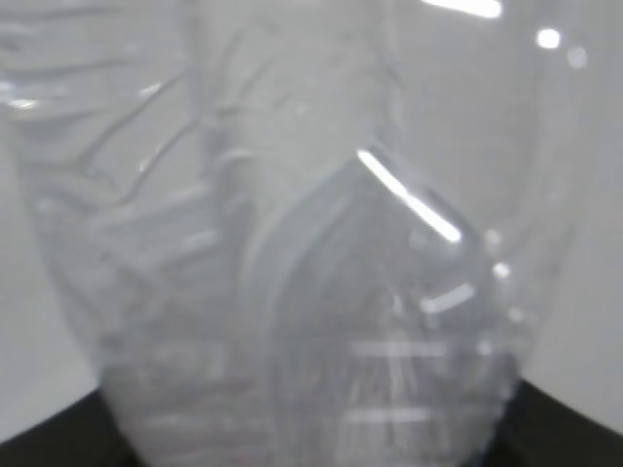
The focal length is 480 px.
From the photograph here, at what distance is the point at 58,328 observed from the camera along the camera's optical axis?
28.9 centimetres

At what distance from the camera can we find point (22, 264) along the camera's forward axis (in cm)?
26.3

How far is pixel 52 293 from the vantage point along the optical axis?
281mm

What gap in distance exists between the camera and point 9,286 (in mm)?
256

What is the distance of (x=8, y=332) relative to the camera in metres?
0.256

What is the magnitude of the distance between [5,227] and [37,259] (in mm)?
27

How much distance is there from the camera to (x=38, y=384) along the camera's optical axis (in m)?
0.276

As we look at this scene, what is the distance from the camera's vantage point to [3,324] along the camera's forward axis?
25.3 centimetres

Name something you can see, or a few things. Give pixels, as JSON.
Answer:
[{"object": "bottle", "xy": [293, 263]}]

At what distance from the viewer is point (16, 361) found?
261 mm

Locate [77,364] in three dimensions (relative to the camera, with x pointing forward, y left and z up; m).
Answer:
(0.303, 0.149, -0.093)

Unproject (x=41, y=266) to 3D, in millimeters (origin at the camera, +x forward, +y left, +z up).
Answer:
(272, 154, -28)
